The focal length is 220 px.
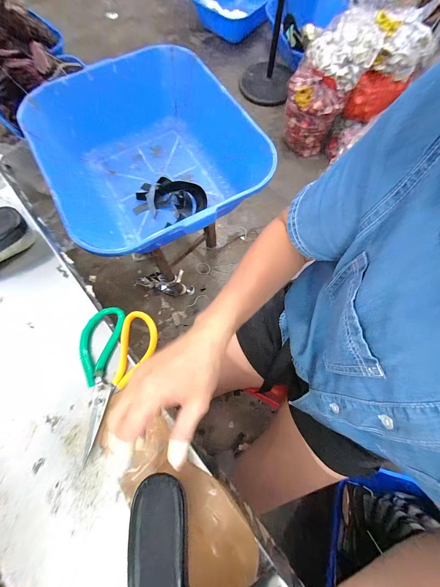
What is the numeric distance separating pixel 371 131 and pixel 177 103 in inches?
31.64

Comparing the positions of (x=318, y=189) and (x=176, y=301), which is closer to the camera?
(x=318, y=189)

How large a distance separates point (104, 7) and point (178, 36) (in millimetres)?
569

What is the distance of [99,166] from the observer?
724 mm

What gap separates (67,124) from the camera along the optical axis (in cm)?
64.6

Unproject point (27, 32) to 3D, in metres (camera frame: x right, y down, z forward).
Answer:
(-1.104, -1.495, 1.253)

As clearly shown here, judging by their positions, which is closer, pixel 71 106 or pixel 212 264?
pixel 71 106

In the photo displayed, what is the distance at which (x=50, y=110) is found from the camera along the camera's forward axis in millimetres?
605

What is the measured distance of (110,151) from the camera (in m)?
0.736

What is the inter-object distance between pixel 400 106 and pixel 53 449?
467 mm

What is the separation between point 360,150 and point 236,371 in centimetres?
39.7

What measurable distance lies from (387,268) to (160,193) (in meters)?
0.668

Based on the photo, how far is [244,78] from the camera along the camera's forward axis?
157.6 centimetres

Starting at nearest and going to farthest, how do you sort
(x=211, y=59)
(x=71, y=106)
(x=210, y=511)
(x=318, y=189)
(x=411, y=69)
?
(x=318, y=189) → (x=210, y=511) → (x=71, y=106) → (x=411, y=69) → (x=211, y=59)

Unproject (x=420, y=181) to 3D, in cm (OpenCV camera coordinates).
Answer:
(12.2, -6.8, 13.3)

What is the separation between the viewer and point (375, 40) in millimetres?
912

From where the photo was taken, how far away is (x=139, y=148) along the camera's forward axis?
749 millimetres

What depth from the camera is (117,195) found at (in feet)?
2.265

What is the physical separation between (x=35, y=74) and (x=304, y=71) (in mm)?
1375

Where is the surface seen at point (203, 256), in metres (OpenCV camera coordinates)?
(-0.088, -0.190, 1.142)

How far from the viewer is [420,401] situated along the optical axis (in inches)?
6.14

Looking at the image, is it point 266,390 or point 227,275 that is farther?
point 227,275

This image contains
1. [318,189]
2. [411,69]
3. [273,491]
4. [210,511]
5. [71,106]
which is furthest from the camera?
[411,69]
